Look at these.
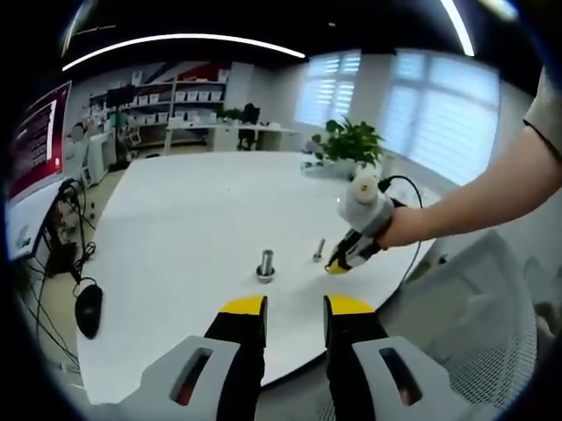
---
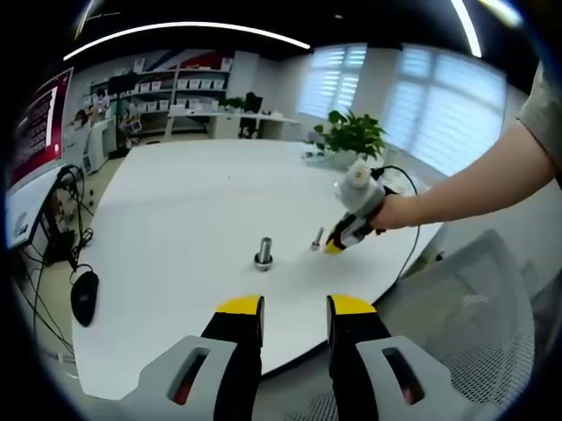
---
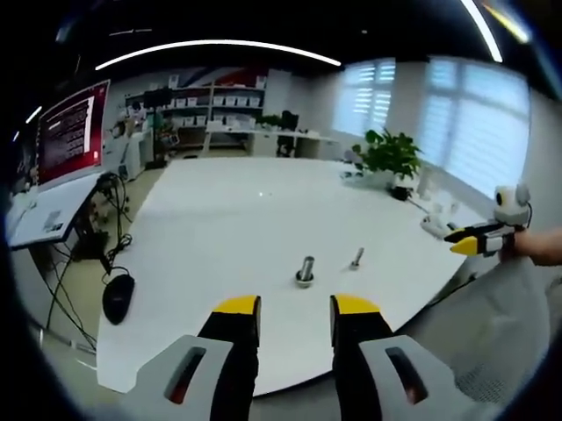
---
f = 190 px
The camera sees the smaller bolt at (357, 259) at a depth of 0.40 metres.
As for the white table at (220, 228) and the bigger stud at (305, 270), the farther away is the white table.
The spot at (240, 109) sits 4.47 metres from the camera.
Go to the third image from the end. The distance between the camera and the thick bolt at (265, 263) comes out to 0.33 metres.
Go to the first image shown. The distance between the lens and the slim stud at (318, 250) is 0.41 metres.
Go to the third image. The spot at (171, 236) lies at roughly 0.41 metres from the camera.
